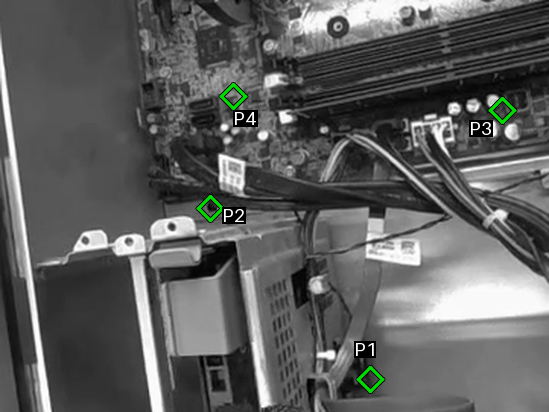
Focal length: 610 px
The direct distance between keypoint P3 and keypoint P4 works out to 14 cm.
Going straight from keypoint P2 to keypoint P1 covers 14 cm.
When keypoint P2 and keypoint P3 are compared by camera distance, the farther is keypoint P2.
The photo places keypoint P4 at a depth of 35 cm.
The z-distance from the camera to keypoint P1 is 35 cm.
